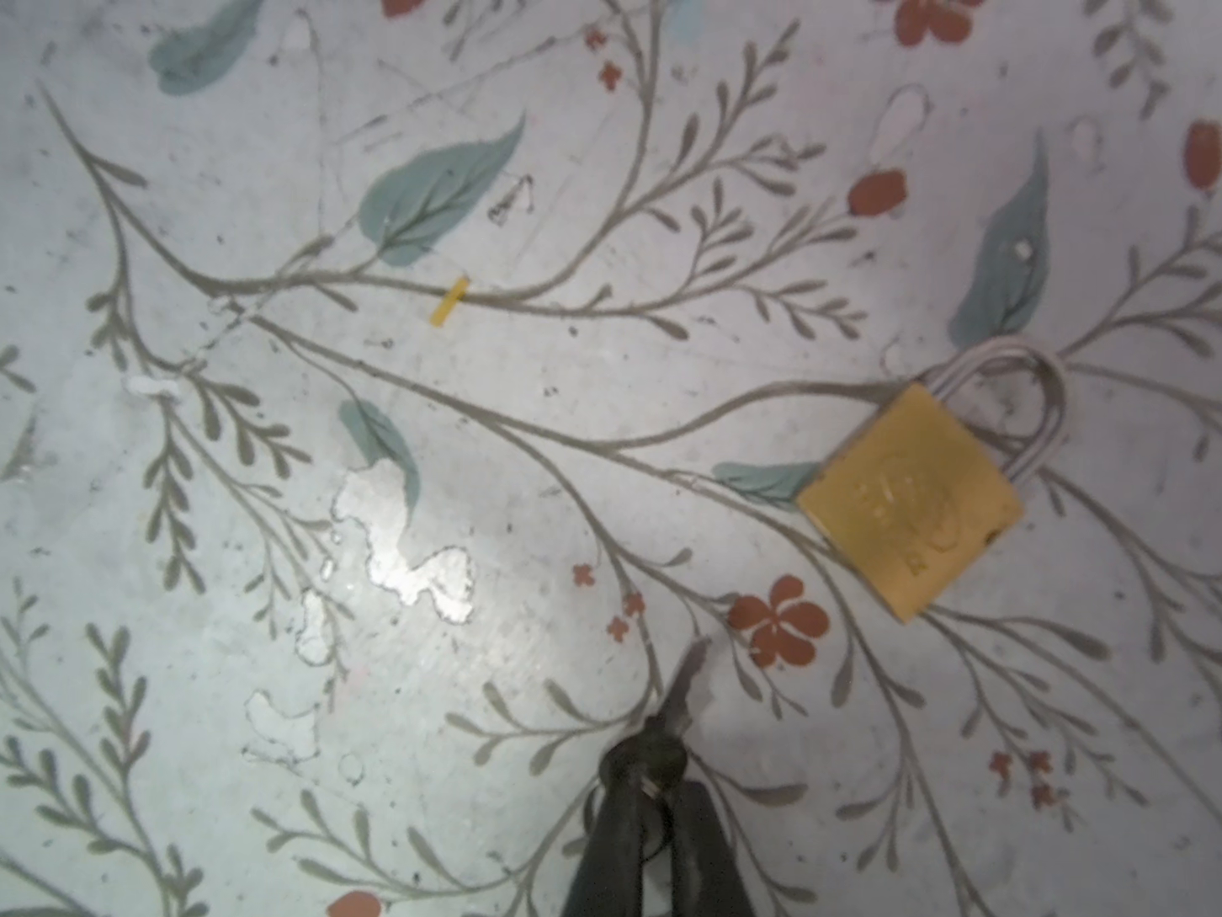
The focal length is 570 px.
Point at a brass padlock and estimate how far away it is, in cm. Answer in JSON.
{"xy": [909, 499], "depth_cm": 8.2}
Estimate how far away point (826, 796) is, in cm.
9.6
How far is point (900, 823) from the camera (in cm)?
9.6
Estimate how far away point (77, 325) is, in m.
0.100
